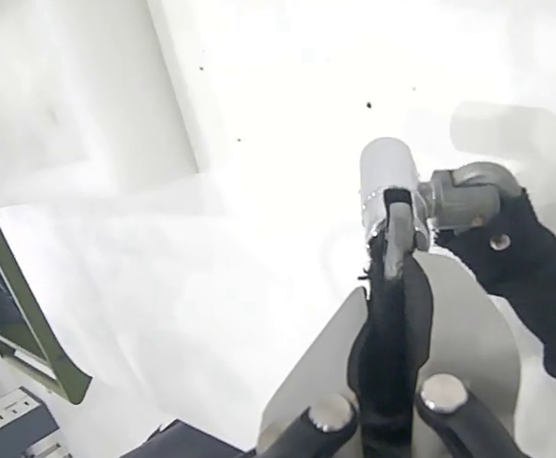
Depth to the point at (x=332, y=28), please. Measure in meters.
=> 0.192 m
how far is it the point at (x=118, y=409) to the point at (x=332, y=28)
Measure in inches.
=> 151.5 in
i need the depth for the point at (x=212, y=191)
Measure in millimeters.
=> 290 mm
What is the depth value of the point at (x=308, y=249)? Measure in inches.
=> 9.8 in
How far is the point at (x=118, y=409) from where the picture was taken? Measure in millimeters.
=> 3540 mm
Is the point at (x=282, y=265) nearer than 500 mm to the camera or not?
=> Yep
